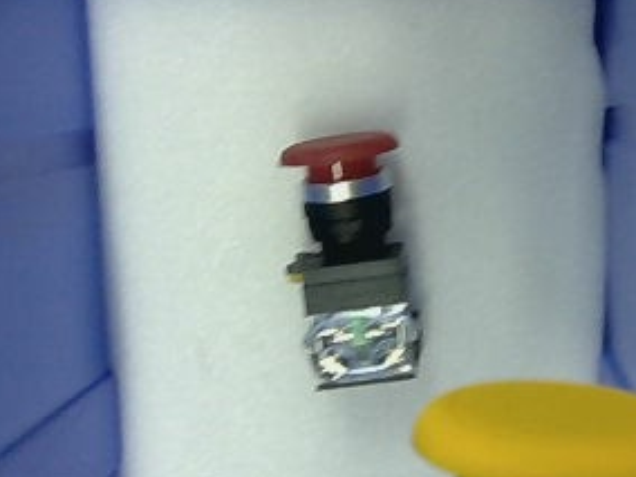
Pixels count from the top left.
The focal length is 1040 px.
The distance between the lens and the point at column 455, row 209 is 34.3 centimeters.
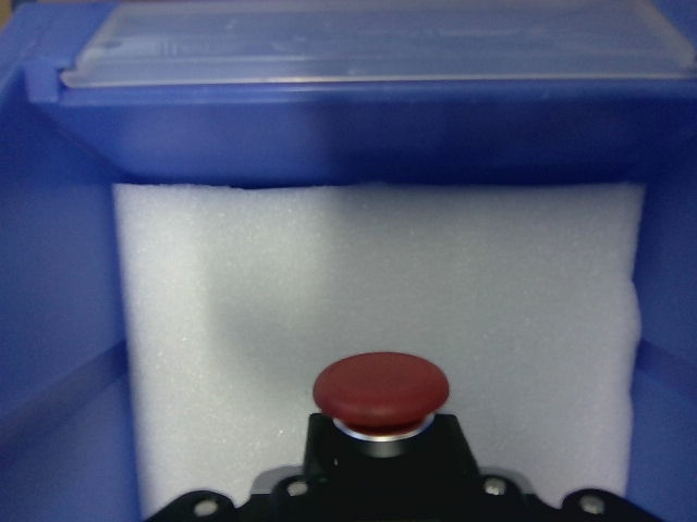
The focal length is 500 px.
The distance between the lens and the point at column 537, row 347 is 21.4 centimeters.
